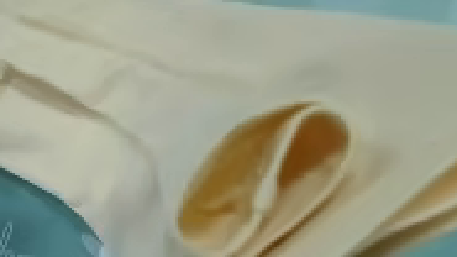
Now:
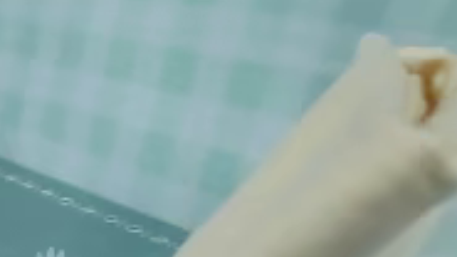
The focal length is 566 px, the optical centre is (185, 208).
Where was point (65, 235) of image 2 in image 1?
out of view
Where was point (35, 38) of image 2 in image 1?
out of view
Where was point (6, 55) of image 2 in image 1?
out of view
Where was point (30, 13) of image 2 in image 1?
out of view
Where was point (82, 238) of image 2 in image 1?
out of view
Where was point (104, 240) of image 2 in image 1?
out of view
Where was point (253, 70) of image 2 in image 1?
out of view
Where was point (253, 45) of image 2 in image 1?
out of view
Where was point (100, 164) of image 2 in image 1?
out of view
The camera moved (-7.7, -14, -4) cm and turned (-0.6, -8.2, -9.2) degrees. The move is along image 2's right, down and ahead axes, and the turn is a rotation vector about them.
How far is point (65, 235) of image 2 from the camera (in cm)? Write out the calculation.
Same point in image 1: out of view, so can't triangulate
Depth by eye: about 64.4 cm
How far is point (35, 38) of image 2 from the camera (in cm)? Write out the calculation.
Same point in image 1: out of view, so can't triangulate
Depth by eye: about 66.1 cm
